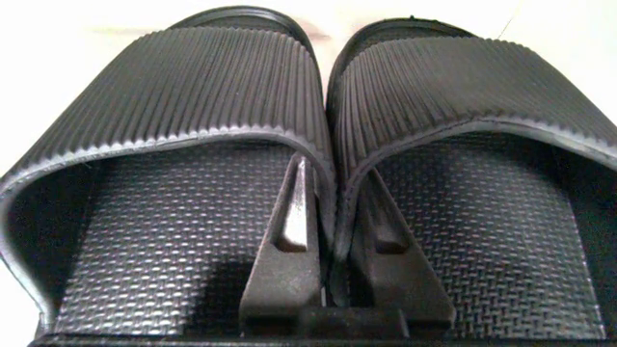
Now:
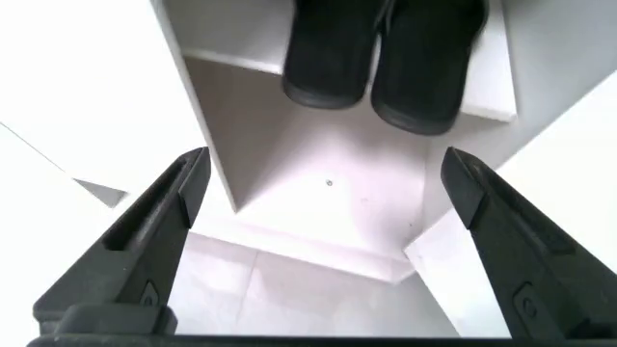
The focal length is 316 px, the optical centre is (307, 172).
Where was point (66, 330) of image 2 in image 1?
on the gripper
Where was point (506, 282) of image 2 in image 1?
on the gripper
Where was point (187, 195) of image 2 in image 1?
on the gripper
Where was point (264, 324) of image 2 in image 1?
out of view
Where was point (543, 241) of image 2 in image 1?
on the gripper
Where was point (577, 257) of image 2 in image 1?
on the gripper
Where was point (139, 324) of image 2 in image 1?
on the gripper
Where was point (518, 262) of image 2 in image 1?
on the gripper
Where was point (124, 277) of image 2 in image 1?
on the gripper
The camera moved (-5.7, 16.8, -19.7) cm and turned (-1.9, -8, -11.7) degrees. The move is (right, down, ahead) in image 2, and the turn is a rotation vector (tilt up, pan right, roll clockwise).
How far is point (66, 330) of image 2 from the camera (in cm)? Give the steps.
Match in image 1: it moves with the camera, so can't triangulate
Depth ≈ 5.7 cm
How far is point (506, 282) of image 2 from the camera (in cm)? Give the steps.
Match in image 1: it moves with the camera, so can't triangulate
Depth ≈ 8.6 cm
